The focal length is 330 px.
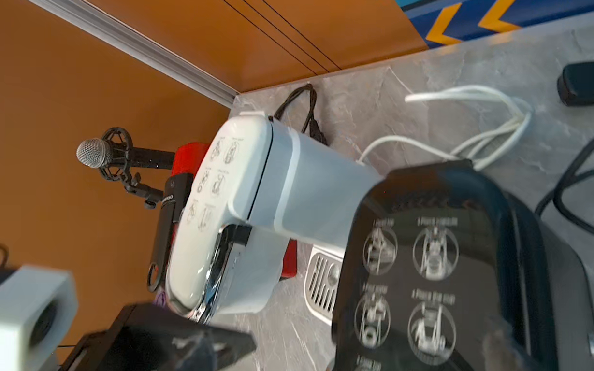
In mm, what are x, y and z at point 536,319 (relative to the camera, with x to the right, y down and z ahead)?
(106, 56, 132)

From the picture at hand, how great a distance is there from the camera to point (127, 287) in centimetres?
86.0

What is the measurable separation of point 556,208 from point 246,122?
1.095 ft

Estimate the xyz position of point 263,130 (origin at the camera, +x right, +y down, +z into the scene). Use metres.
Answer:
(-0.030, -0.051, 0.324)

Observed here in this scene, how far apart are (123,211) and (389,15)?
0.715 meters

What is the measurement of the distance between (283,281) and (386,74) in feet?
1.247

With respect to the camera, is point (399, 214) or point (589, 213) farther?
point (589, 213)

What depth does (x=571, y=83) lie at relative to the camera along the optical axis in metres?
0.292

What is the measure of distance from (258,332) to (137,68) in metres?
0.636

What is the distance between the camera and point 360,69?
1.946 feet

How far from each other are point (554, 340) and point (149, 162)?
2.429 feet

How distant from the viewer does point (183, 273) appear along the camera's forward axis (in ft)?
1.110

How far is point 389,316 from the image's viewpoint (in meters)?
0.160

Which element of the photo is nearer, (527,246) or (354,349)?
(527,246)

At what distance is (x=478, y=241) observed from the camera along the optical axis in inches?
5.59

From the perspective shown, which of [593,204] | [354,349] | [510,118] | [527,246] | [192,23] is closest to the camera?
[527,246]

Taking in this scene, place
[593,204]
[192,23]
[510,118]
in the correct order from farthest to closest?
[192,23]
[510,118]
[593,204]

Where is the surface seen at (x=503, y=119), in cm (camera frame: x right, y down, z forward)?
(26.2, -7.8, 37.1)

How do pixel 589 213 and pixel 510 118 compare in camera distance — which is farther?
pixel 510 118

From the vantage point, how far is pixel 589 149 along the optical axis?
0.964 feet

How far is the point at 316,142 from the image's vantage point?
1.223 ft

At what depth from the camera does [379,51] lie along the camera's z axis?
562 mm

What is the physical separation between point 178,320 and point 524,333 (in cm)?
20.7
